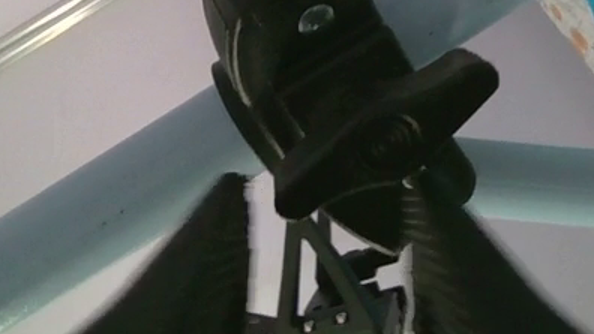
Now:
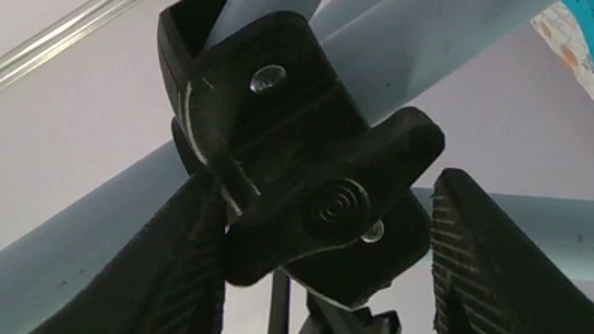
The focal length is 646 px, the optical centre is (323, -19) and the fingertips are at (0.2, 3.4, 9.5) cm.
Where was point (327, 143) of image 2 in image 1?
[376, 82]
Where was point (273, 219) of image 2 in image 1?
[325, 154]
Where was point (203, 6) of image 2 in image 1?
out of view
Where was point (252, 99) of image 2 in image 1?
[298, 42]
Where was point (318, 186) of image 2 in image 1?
[372, 121]
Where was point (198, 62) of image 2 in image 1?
out of view
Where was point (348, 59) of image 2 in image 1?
[394, 4]
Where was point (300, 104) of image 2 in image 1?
[347, 46]
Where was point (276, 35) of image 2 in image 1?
out of view
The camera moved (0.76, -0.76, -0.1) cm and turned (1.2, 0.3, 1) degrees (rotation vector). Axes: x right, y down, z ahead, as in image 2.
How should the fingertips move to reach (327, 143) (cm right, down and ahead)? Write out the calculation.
Same point in image 1: (376, 82)
Lens distortion: small
Corrected for the turn = (376, 82) rotated by (-1.2, -0.3, -1) degrees = (375, 95)
Parallax in x = 375 - 327 = 48 px
Pixels from centre = 375 - 323 = 52 px
Depth = (focal length · move right - pixels from centre · move ahead) / parallax = (646 · 0.76 - 52 · (-0.1)) / 48 = (490.96 - (-5.2)) / 48 = 496.16 / 48 = 10.3 cm
Right of the camera = (x - centre x) · depth / focal length = (327 - 323) · 10.3 / 646 = 0.1 cm
Down from the camera = (y - centre y) · depth / focal length = (143 - (-19)) · 10.3 / 646 = 2.6 cm
Offset = (right, down, depth) - fingertips = (0.1, 2.6, 10.3) - (0.2, 3.4, 9.5) = (-0.1, -0.8, 0.8) cm
Between the fingers? maybe
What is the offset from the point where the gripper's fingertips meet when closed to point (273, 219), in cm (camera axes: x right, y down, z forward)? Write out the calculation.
Same point in image 1: (325, 154)
Lens distortion: small
Corrected for the turn = (325, 154) rotated by (-1.2, -0.3, -1) degrees = (325, 169)
Parallax in x = 325 - 273 = 52 px
Pixels from centre = 325 - 323 = 2 px
Depth = (focal length · move right - pixels from centre · move ahead) / parallax = (646 · 0.76 - 2 · (-0.1)) / 52 = (490.96 - (-0.2)) / 52 = 491.16 / 52 = 9.4 cm
Right of the camera = (x - centre x) · depth / focal length = (273 - 323) · 9.4 / 646 = -0.7 cm
Down from the camera = (y - centre y) · depth / focal length = (219 - (-19)) · 9.4 / 646 = 3.5 cm
Offset = (right, down, depth) - fingertips = (-0.7, 3.5, 9.4) - (0.2, 3.4, 9.5) = (-0.9, 0.1, -0.1) cm
Between the fingers? yes
